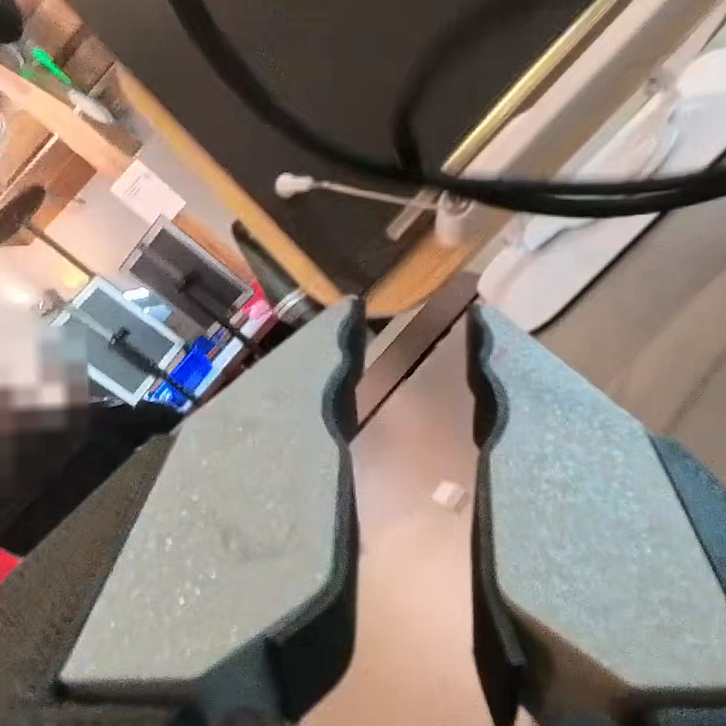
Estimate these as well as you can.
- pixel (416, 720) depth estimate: 0.22 meters
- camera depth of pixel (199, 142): 0.35 meters
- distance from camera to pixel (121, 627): 0.07 meters
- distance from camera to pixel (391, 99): 0.31 meters
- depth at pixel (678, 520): 0.08 meters
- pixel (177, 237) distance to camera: 1.79 meters
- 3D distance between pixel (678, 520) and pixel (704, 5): 0.28 meters
